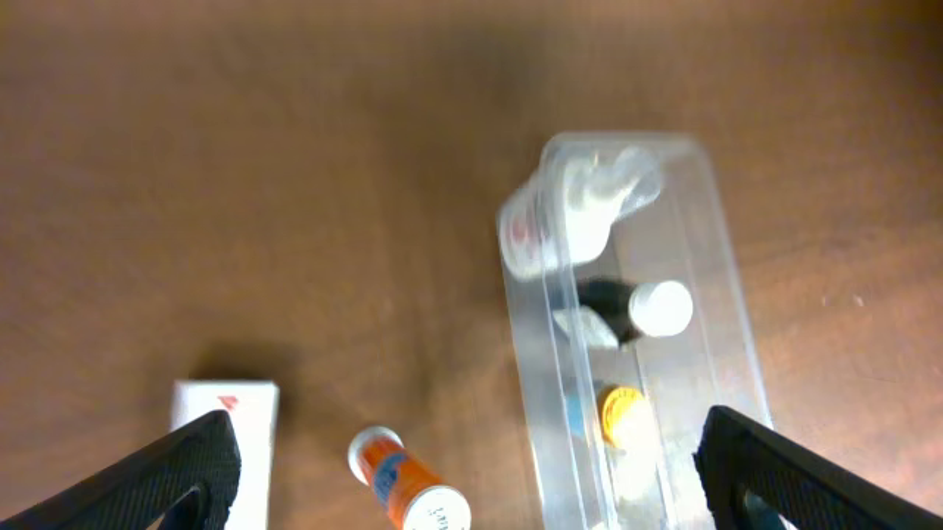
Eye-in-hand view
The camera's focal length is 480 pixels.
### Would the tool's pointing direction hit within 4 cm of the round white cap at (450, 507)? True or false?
false

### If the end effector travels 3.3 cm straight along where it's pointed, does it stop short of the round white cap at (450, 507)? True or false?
true

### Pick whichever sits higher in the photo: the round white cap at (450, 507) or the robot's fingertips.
the robot's fingertips

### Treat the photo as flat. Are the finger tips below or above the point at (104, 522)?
above

